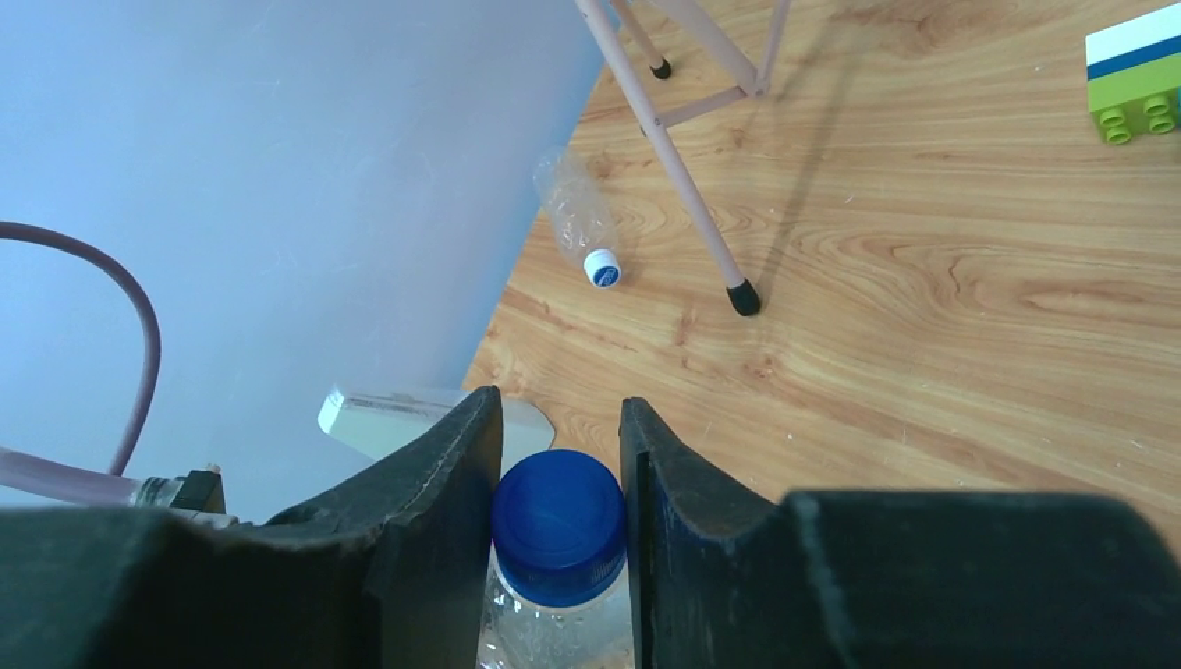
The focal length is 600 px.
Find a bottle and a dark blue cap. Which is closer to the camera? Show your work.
Bottle: at (575, 208), depth: about 60.5 cm
Dark blue cap: at (559, 519), depth: about 12.4 cm
Comparison: 12.4 < 60.5
Closer: dark blue cap
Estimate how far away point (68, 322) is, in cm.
55.8
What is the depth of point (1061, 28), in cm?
35.5
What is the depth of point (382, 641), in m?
0.067
